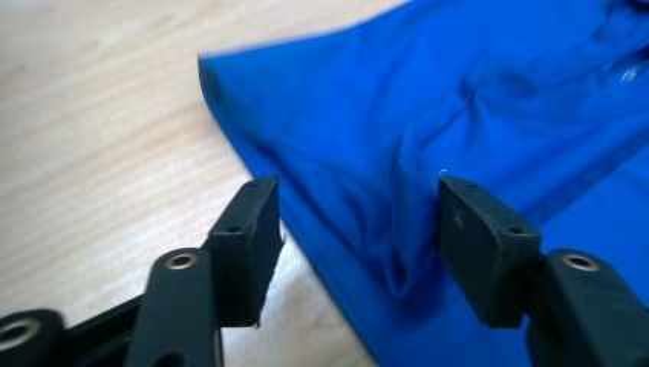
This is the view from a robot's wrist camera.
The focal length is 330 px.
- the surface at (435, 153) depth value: 0.138 metres
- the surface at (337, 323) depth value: 0.111 metres
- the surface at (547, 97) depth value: 0.160 metres
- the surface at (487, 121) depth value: 0.154 metres
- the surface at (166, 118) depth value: 0.169 metres
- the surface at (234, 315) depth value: 0.075 metres
